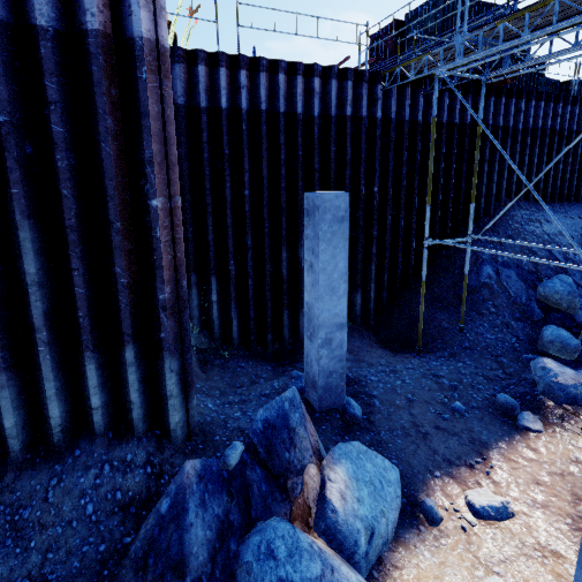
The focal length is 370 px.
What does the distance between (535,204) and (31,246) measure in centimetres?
1568

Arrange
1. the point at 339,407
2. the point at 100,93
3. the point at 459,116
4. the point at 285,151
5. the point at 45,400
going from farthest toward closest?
the point at 459,116
the point at 285,151
the point at 339,407
the point at 45,400
the point at 100,93

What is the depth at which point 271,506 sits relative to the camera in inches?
176

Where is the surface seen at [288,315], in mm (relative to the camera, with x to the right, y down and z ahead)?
(-70, 658, 10859)

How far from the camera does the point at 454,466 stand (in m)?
6.35

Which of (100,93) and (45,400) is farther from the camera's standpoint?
(45,400)

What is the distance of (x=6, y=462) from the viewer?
504cm

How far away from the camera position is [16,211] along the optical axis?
170 inches

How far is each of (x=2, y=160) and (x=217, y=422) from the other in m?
5.18

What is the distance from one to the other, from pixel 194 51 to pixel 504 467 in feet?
33.6

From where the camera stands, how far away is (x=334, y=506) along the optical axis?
14.3ft

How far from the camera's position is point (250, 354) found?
34.6 ft

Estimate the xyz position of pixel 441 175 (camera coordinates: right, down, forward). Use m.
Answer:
(4.88, -3.77, 11.66)

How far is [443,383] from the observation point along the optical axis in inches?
344

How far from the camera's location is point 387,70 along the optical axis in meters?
9.63

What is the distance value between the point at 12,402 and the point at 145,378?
1.61 m

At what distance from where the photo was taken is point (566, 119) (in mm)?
13291

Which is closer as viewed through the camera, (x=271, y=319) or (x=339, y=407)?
(x=339, y=407)

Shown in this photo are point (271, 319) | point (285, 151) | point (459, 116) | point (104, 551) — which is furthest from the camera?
point (459, 116)

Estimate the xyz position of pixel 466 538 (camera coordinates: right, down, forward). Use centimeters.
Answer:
(230, 323, 514)

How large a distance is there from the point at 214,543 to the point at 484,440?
5130 mm

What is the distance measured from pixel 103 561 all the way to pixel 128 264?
11.7ft

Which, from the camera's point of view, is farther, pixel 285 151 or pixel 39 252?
pixel 285 151
